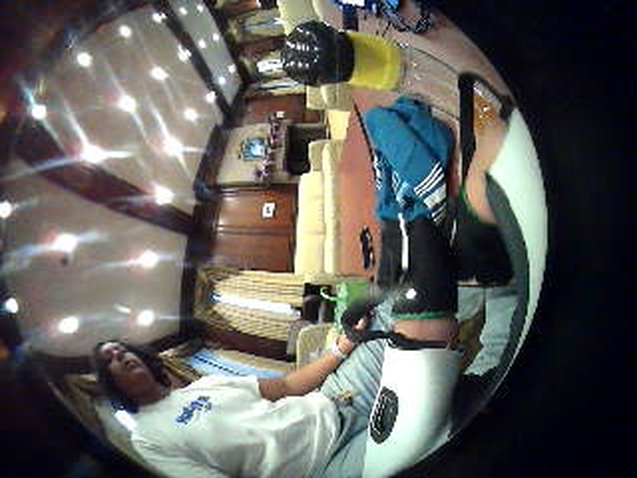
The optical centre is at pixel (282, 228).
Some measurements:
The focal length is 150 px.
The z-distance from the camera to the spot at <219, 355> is 286.2 cm.
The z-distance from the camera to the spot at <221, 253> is 411.3 cm.
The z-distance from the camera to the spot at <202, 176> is 455.5 cm.
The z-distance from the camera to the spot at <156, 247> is 342.9 cm.
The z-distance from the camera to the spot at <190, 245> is 435.3 cm.
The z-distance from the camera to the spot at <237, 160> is 453.4 cm.
